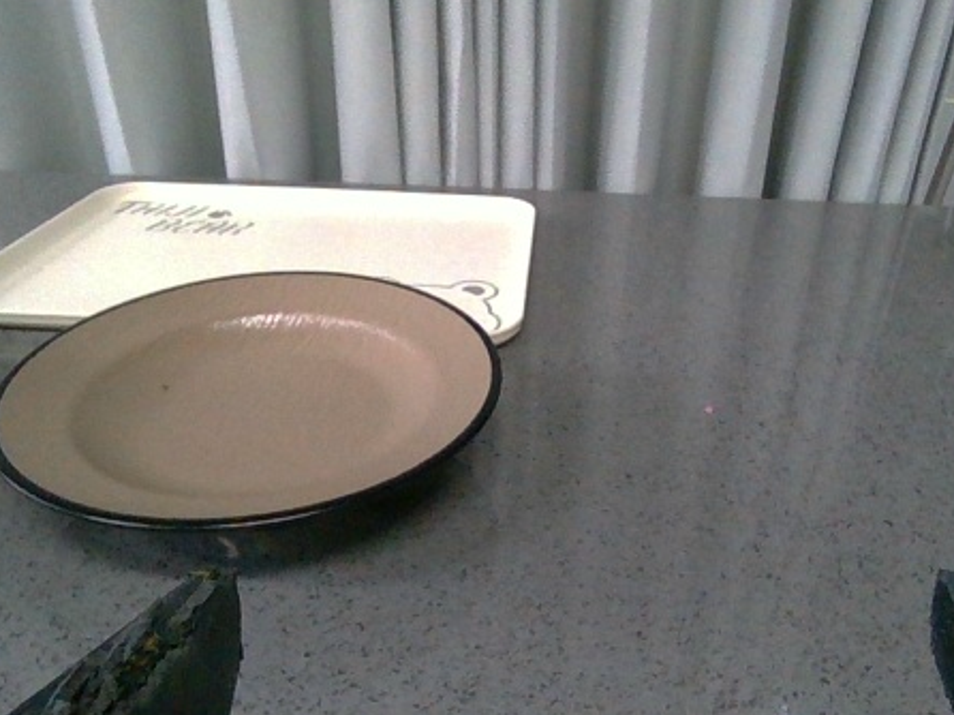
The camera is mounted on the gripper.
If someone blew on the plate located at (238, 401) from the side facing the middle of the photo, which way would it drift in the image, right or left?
left
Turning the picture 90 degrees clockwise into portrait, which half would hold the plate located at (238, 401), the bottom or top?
top
